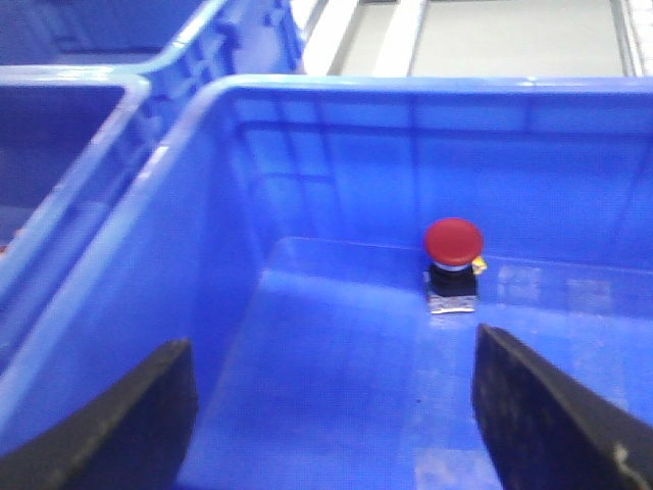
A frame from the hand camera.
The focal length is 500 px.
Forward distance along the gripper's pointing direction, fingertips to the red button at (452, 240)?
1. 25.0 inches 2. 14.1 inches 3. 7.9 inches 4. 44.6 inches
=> 3
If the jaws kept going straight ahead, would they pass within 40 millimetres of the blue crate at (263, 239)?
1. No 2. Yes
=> 1
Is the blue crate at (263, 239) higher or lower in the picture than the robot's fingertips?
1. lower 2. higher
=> 2
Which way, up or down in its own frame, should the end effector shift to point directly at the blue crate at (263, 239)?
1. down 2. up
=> 1
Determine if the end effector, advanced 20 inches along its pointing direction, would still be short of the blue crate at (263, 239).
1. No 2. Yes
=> 1
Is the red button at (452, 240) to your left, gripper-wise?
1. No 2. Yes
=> 1
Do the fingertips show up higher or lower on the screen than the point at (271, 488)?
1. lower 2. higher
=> 2
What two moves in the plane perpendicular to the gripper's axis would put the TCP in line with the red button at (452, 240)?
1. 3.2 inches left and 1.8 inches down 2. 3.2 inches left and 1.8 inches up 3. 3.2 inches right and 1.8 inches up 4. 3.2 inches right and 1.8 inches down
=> 4
